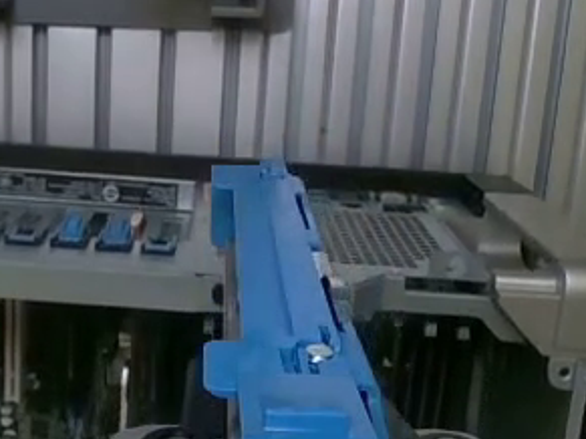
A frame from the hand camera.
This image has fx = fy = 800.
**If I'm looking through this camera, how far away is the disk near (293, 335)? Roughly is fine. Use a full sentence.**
Seen from the camera, the disk near (293, 335) lies at a depth of 145 mm.

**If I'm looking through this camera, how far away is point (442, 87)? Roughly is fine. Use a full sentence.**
Seen from the camera, point (442, 87) lies at a depth of 497 mm.

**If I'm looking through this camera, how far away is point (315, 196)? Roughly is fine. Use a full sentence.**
Seen from the camera, point (315, 196) lies at a depth of 476 mm.

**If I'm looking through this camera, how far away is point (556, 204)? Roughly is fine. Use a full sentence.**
Seen from the camera, point (556, 204) lies at a depth of 524 mm.

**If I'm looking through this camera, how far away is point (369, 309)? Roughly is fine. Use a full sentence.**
Seen from the camera, point (369, 309) lies at a depth of 361 mm.

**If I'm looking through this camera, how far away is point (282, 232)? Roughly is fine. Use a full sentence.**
Seen from the camera, point (282, 232) lies at a depth of 198 mm.

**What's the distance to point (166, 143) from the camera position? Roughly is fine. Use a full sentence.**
The distance from the camera to point (166, 143) comes out to 489 mm.

